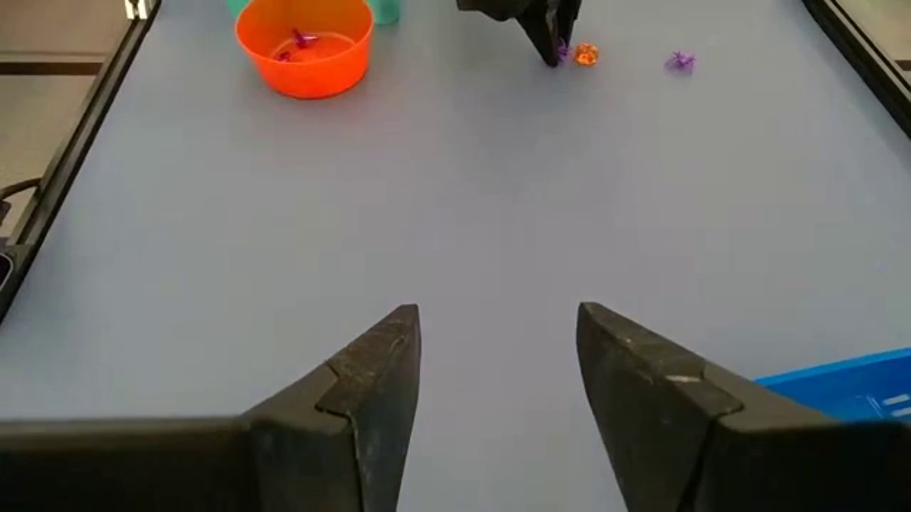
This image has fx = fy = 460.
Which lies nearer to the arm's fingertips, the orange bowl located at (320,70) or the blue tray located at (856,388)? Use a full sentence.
Given the orange bowl and the blue tray, the closer one to the gripper is the blue tray.

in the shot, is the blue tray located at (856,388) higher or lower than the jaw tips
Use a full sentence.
In the shot, the blue tray located at (856,388) appears lower than the jaw tips.

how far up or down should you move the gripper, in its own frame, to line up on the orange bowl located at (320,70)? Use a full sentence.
The TCP, moving up or down in gripper coordinates to center on the orange bowl located at (320,70), needs to go 0.065 m up.

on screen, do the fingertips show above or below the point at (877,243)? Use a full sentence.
The fingertips appear below the point at (877,243) in the frame.

